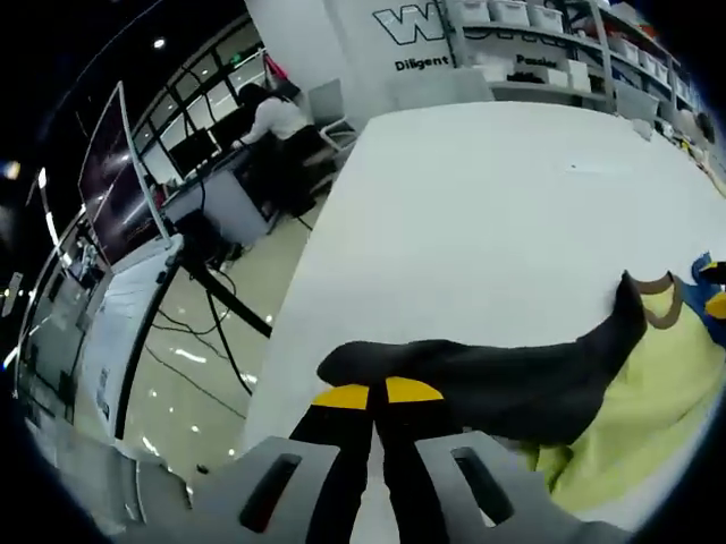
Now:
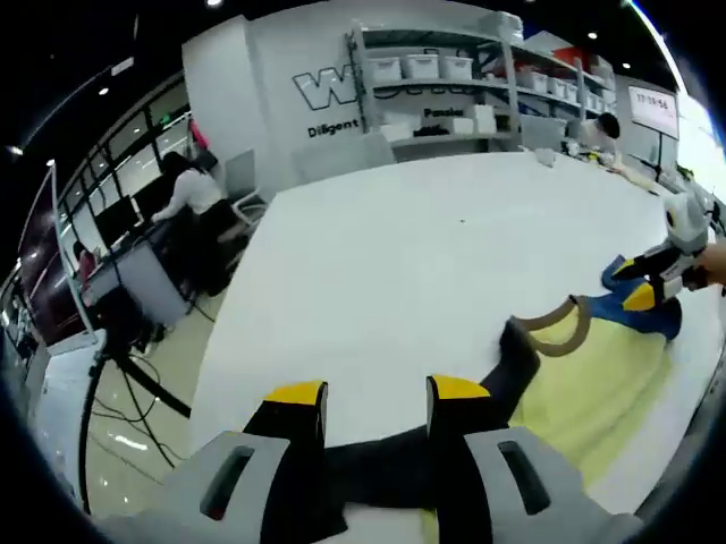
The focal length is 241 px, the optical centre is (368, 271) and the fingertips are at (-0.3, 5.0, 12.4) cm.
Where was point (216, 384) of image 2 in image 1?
[302, 304]
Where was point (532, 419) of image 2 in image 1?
[632, 383]
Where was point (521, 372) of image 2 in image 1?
[629, 332]
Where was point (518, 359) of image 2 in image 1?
[628, 319]
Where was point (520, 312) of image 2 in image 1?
[630, 270]
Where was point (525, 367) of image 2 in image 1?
[633, 329]
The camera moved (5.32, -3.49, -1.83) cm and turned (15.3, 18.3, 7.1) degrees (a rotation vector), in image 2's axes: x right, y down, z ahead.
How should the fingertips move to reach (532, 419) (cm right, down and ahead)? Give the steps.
Same point in image 1: (632, 383)
Lens distortion: too large to triangulate
Estimated depth ≈ 15.0 cm
Right of the camera ≈ 15.1 cm
Down from the camera ≈ 13.7 cm
From the fingertips = (right, down, depth) − fingertips = (15.1, 13.7, 15.0) − (-0.3, 5.0, 12.4) = (15.4, 8.7, 2.6) cm
Between the fingers? no
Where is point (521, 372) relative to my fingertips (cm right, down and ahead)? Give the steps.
Same point in image 1: (629, 332)
Lens distortion: too large to triangulate
Estimated depth ≈ 17.5 cm
Right of the camera ≈ 14.1 cm
Down from the camera ≈ 9.3 cm
From the fingertips = (right, down, depth) − fingertips = (14.1, 9.3, 17.5) − (-0.3, 5.0, 12.4) = (14.4, 4.3, 5.1) cm
Between the fingers? no
